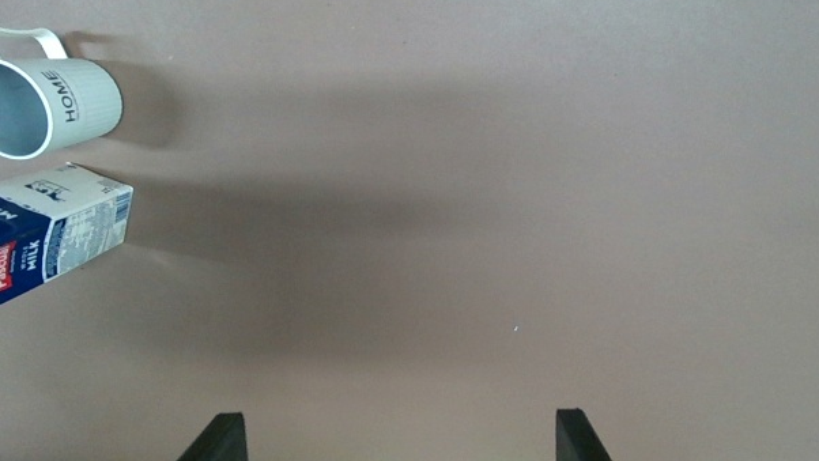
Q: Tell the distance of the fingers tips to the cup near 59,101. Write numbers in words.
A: four hundred fifty millimetres
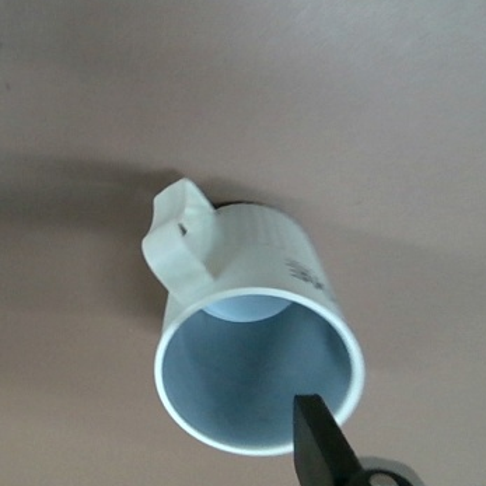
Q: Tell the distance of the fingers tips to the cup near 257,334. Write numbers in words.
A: one hundred forty-two millimetres
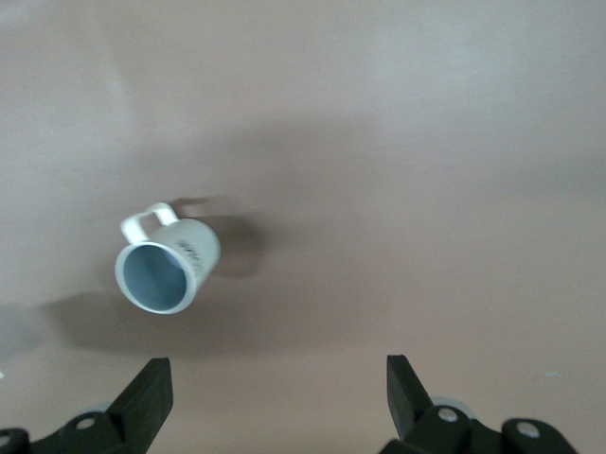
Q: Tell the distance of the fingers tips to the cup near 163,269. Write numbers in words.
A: three hundred twenty millimetres
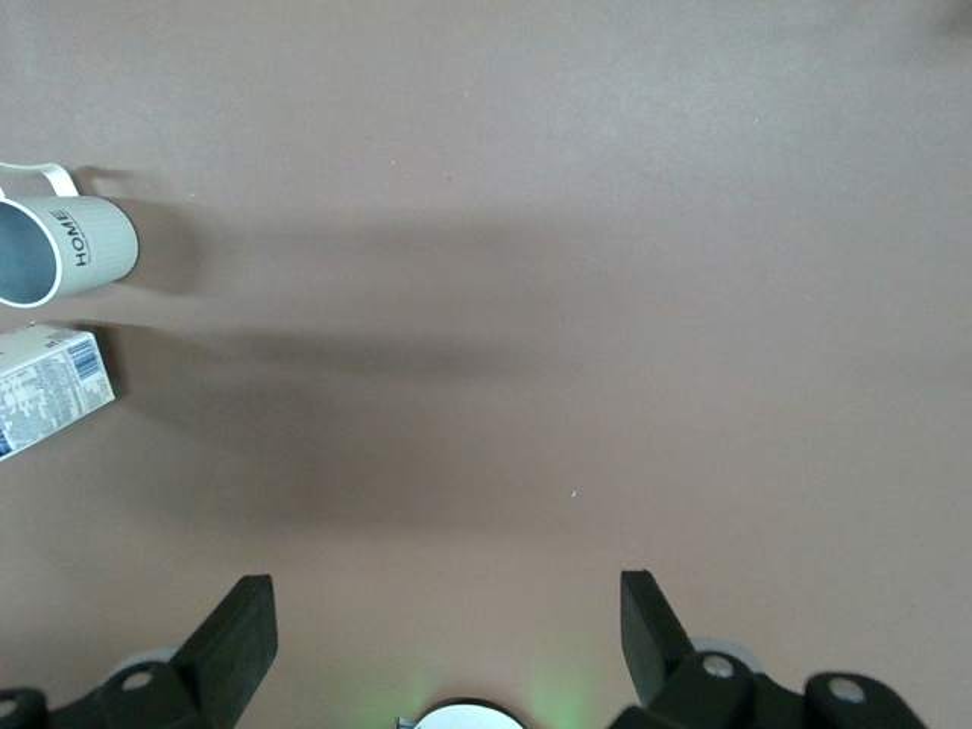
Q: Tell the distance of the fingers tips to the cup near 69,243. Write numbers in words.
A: four hundred fifty millimetres
